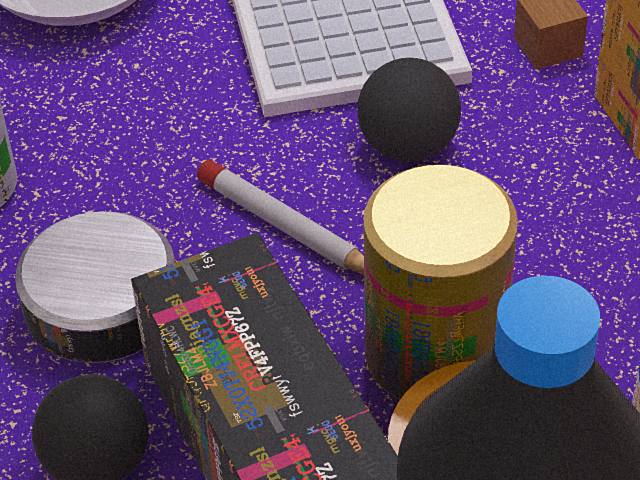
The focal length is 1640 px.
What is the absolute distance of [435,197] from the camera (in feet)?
2.601

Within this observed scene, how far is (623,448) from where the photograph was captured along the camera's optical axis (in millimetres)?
508

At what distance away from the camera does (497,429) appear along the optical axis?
1.628ft

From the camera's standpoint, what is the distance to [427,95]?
924mm

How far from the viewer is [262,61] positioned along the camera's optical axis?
1.009 meters

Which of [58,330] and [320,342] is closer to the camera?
[320,342]

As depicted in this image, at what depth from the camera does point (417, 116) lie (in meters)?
0.922

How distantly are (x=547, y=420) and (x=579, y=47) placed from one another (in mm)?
564

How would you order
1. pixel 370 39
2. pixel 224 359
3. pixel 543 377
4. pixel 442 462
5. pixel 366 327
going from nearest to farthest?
1. pixel 543 377
2. pixel 442 462
3. pixel 224 359
4. pixel 366 327
5. pixel 370 39

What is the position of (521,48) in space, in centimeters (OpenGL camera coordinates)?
(12.7, 12.1, -103.1)

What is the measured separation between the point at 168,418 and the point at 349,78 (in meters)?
0.262

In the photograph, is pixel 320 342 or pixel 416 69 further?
pixel 416 69

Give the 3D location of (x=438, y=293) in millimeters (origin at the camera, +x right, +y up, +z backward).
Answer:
(56, -25, -772)

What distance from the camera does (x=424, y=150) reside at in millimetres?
936

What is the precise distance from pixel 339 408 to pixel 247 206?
20.7 cm

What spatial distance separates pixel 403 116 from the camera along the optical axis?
92.3 centimetres

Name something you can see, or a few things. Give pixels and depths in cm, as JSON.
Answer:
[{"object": "cube", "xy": [550, 30], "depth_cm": 99.8}]

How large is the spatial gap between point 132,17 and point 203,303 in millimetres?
319
